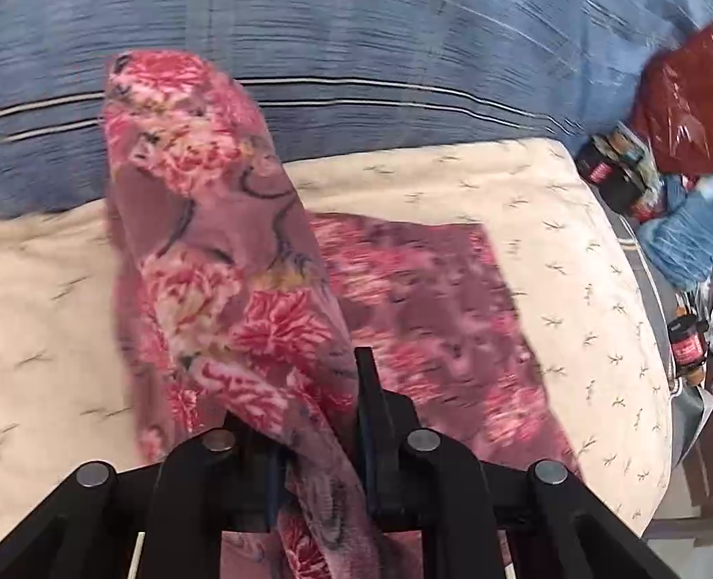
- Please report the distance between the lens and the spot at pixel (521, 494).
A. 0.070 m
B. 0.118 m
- A
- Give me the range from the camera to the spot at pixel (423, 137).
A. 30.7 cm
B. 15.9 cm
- A
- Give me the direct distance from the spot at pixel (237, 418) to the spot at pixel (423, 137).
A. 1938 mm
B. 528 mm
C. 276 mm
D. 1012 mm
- C
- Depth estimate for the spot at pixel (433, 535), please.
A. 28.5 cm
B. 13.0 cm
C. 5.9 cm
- C
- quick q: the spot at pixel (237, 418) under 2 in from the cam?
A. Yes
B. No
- B
